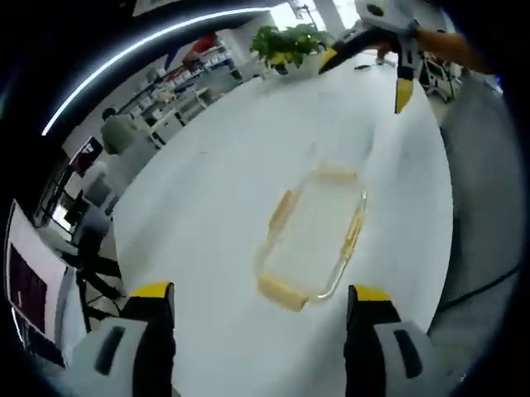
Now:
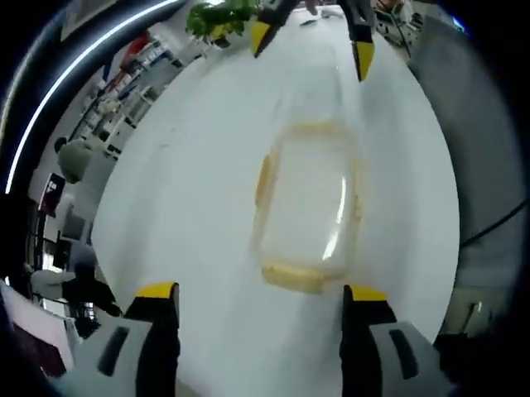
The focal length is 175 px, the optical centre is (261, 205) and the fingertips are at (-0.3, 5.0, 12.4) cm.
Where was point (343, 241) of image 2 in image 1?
[330, 272]
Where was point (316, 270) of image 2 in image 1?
[302, 291]
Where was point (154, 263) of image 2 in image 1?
[165, 256]
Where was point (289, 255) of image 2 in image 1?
[285, 274]
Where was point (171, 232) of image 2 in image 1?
[189, 234]
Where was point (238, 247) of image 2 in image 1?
[244, 259]
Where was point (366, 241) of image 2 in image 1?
[350, 278]
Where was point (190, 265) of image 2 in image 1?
[197, 265]
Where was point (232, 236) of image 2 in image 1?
[242, 249]
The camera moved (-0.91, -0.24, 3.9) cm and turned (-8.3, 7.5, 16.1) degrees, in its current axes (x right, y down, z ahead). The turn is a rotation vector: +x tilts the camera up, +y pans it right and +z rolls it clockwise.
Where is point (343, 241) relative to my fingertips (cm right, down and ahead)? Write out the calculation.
Same point in image 1: (330, 272)
Lens distortion: too large to triangulate
Depth by eye: about 15.6 cm
Right of the camera: about 8.0 cm
Down from the camera: about 3.5 cm
Offset = (right, down, depth) - fingertips = (8.0, 3.5, 15.6) - (-0.3, 5.0, 12.4) = (8.3, -1.5, 3.2) cm
If I closed now, would that point be between the fingertips? no
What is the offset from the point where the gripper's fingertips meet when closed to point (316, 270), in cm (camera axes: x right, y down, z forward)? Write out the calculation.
Same point in image 1: (302, 291)
Lens distortion: too large to triangulate
Depth by eye: about 15.7 cm
Right of the camera: about 5.4 cm
Down from the camera: about 6.4 cm
Offset = (right, down, depth) - fingertips = (5.4, 6.4, 15.7) - (-0.3, 5.0, 12.4) = (5.7, 1.4, 3.3) cm
If I closed now, would that point be between the fingertips? no
